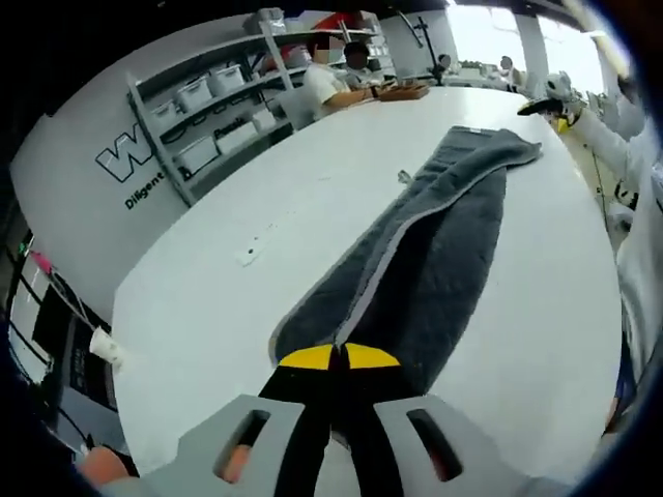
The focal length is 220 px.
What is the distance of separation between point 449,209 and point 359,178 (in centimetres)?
21.6

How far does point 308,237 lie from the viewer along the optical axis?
13.85 inches

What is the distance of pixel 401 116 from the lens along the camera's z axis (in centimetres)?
74.2

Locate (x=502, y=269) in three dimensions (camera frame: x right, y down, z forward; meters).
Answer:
(0.195, 0.025, 0.201)

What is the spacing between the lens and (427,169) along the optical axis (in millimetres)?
383

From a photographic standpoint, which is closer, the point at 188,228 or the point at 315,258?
the point at 315,258

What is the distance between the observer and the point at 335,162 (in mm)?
551

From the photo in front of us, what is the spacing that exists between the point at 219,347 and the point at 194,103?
2.044 metres

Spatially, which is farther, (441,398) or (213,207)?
(213,207)

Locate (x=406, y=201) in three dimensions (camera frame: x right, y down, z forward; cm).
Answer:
(11.0, -7.3, 32.4)

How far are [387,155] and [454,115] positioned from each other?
453mm

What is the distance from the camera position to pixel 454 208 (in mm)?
279

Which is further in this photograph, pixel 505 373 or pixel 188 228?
pixel 188 228

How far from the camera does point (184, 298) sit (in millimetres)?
345

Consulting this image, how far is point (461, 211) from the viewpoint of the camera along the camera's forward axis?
0.272 meters

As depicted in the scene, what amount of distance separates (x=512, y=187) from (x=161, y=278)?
80.9cm

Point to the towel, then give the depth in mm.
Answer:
(435, 249), 244 mm

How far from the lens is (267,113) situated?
2.149m
